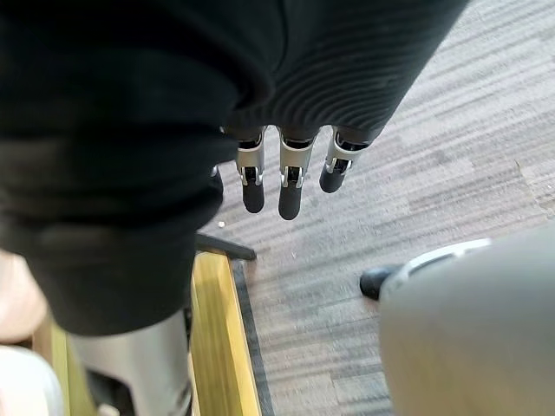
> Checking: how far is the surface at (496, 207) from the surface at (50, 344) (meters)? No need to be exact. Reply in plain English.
From the surface at (496, 207) to the surface at (50, 344) it is 0.64 m.
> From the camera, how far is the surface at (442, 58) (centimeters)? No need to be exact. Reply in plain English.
Along the camera's viewing axis, the surface at (442, 58) is 54 cm out.
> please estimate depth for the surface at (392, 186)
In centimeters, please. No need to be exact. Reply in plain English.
In camera coordinates, the surface at (392, 186) has a depth of 53 cm.
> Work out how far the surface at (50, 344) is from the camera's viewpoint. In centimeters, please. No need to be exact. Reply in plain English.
From where the picture was taken, the surface at (50, 344) is about 18 cm away.
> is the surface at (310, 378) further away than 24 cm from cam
Yes.
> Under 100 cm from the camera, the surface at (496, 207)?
Yes.
